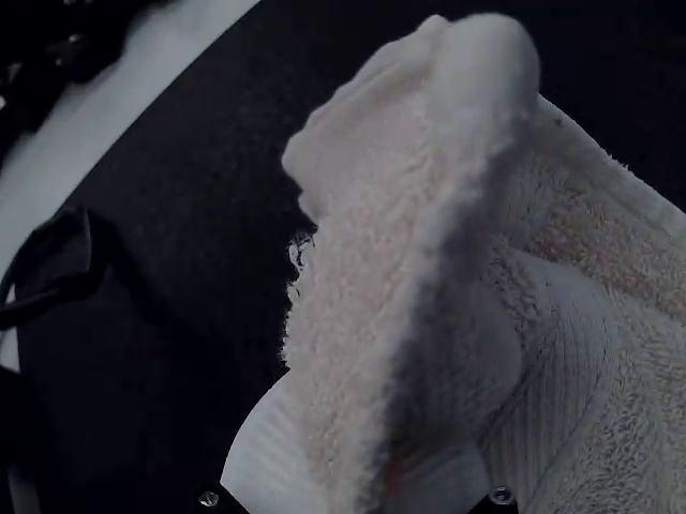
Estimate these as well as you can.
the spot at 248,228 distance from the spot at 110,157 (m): 0.196
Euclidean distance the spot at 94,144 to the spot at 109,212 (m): 0.165
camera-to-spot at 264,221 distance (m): 0.302
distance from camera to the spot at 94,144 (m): 0.519
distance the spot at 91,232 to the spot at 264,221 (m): 0.157
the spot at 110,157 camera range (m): 0.430
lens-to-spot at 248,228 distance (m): 0.306
